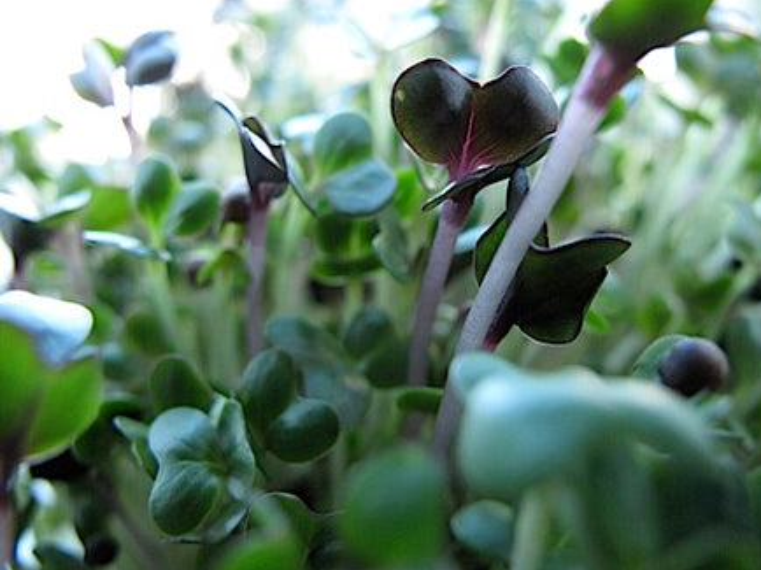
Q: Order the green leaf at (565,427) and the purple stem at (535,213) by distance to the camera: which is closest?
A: The green leaf.
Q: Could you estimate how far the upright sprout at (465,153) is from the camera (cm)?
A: 10.5 cm.
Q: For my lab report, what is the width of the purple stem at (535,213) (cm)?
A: 0.2 cm.
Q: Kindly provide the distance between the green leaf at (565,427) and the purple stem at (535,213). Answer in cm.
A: 3.0 cm.
